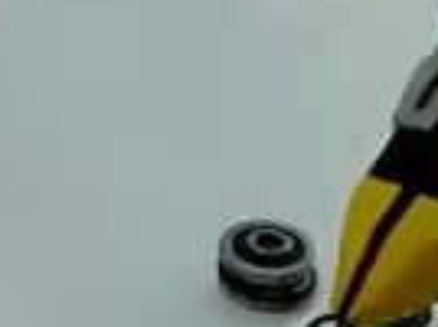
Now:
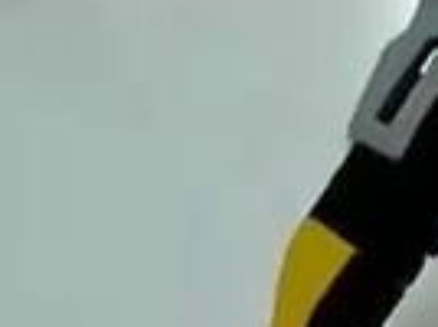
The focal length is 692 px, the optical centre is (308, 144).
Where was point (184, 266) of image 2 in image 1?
[255, 159]
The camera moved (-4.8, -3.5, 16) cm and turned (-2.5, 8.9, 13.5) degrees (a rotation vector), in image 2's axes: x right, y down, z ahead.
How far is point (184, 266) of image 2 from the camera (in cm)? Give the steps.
In image 1: (255, 159)
Lens distortion: small
Corrected for the turn = (255, 159) rotated by (2.5, -8.9, -13.5) degrees = (147, 154)
Shift in y = 154 - 266 = -112 px
Pixels from centre = 154 - 144 = 10 px
Depth = (focal length × move down - pixels from centre × move ahead) / shift = (692 × (-3.5) - 10 × 16) / (-112) = (-2422 - 160) / (-112) = -2582 / (-112) = 23.1 cm
